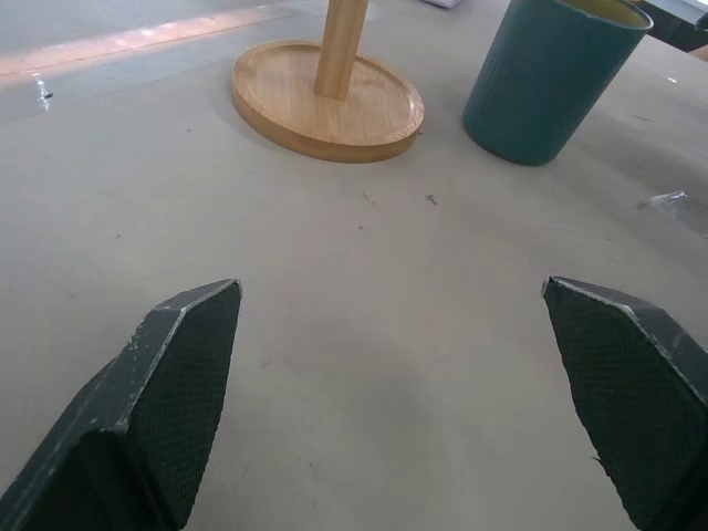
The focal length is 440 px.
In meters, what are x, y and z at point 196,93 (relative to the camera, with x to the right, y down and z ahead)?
(-0.090, -0.099, 0.246)

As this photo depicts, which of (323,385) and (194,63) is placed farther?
(194,63)

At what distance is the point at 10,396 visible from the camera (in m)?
0.117

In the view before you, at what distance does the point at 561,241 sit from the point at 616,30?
10.9 cm

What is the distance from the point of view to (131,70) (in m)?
0.245

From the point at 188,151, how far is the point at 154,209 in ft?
0.153

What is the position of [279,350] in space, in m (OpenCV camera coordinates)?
(-0.025, 0.028, 0.145)

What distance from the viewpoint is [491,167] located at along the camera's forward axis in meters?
0.268

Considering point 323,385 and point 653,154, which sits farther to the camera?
point 653,154

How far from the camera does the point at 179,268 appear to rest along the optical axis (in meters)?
0.159

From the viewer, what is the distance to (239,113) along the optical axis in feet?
0.792

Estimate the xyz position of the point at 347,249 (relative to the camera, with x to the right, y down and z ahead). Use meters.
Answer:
(-0.003, -0.008, 0.189)

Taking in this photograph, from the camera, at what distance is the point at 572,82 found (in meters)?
0.239

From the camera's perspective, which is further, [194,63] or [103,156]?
[194,63]

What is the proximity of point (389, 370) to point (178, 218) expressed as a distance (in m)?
0.103

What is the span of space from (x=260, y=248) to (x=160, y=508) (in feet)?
0.400

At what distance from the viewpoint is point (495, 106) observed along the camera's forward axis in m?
0.265

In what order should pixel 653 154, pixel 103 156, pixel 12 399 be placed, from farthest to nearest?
pixel 653 154 → pixel 103 156 → pixel 12 399

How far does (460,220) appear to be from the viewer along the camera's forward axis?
224 millimetres

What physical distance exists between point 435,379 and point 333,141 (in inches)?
5.36

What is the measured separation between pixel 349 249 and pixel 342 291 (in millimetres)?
26

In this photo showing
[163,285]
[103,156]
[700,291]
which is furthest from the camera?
[700,291]

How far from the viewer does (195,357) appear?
2.92 inches
